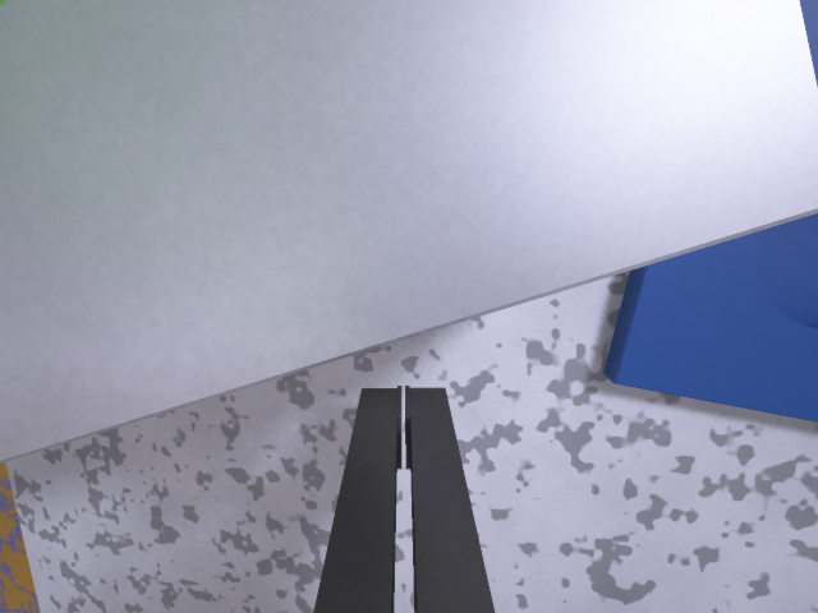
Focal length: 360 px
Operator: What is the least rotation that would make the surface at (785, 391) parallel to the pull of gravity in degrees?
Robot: 90 deg
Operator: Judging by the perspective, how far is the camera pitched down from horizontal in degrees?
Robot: 76 deg
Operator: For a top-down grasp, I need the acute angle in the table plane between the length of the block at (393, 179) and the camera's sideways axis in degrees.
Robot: 20 deg
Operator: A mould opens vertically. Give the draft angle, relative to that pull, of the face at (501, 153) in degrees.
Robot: 90 deg
